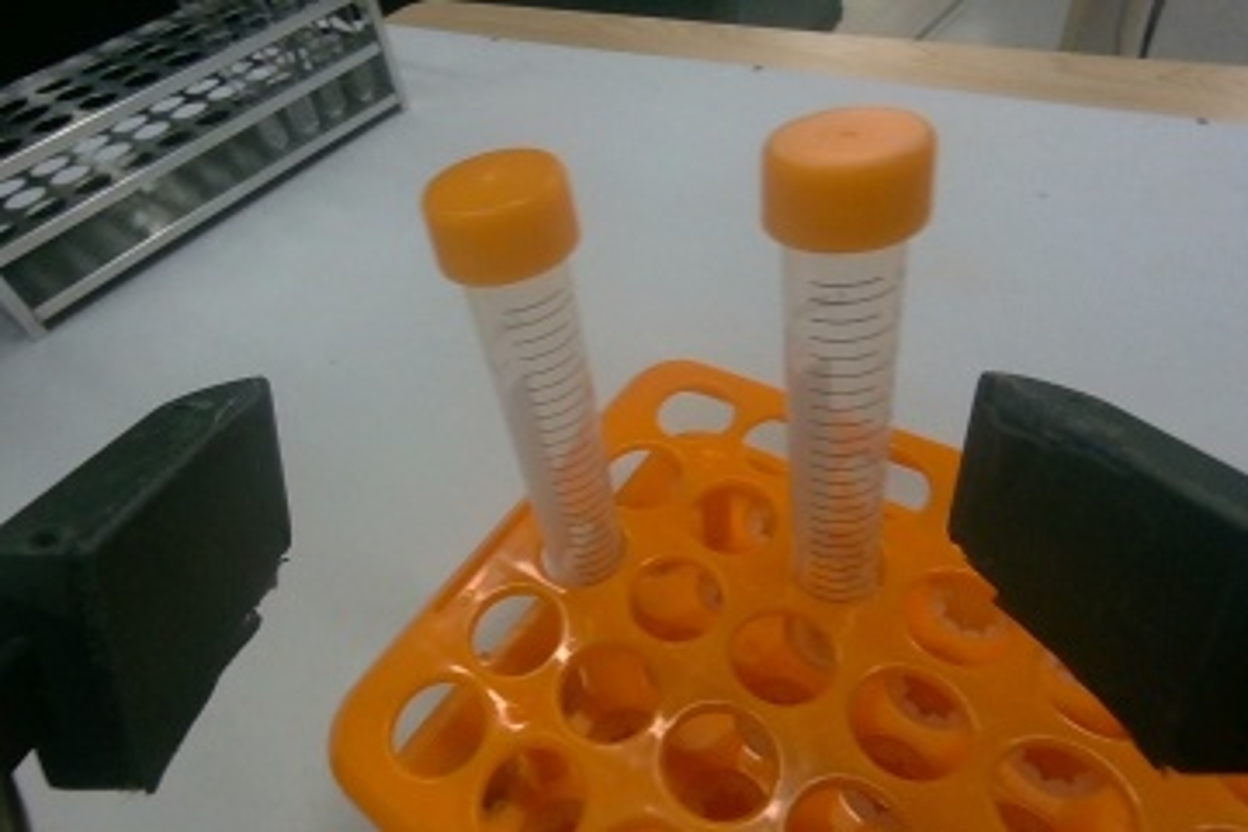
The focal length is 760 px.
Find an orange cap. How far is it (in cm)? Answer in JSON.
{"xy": [847, 157], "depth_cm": 9.1}
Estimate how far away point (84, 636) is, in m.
0.059
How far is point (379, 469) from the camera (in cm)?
25.2
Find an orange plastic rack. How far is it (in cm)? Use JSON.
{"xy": [674, 698], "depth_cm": 13.2}
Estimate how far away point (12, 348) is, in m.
0.347
